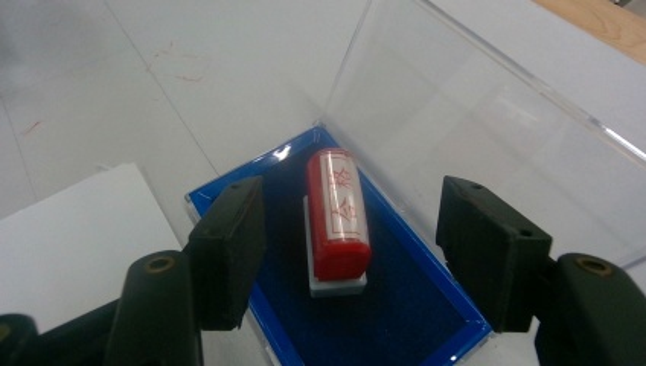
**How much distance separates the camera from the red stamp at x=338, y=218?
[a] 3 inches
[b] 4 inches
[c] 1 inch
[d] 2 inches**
[b]

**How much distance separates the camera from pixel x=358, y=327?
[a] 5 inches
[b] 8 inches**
[a]

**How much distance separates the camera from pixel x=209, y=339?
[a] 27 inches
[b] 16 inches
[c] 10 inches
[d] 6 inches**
[d]

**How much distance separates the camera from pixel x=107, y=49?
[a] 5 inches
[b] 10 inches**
[b]

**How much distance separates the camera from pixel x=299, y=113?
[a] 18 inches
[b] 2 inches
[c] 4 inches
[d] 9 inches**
[d]

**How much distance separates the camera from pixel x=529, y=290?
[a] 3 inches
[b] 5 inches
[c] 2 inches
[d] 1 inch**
[a]

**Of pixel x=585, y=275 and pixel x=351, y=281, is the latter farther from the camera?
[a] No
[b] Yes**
[b]

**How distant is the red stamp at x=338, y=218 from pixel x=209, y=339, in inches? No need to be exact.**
4 inches

